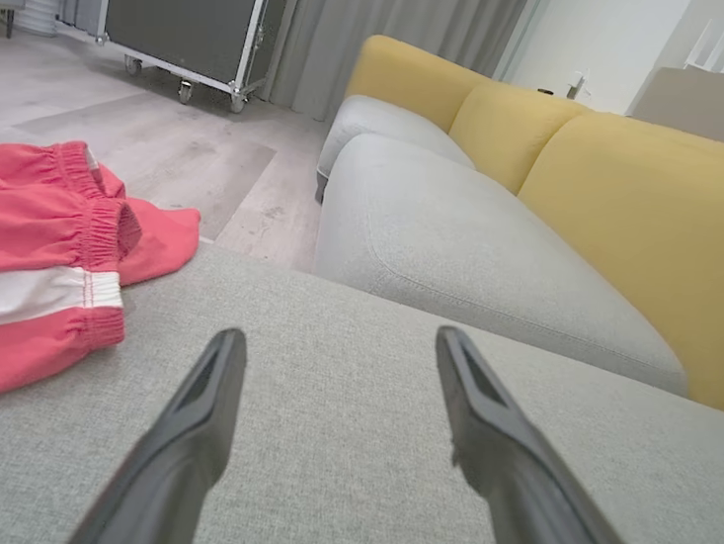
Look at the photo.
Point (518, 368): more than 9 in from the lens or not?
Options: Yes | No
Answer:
Yes
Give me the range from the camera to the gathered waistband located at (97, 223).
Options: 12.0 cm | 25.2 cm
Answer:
25.2 cm
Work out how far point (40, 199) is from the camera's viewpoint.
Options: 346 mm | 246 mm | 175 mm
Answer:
246 mm
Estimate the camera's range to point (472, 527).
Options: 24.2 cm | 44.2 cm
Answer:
24.2 cm
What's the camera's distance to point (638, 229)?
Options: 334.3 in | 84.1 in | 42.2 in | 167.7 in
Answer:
42.2 in
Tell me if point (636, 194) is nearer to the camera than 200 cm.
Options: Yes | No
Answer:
Yes
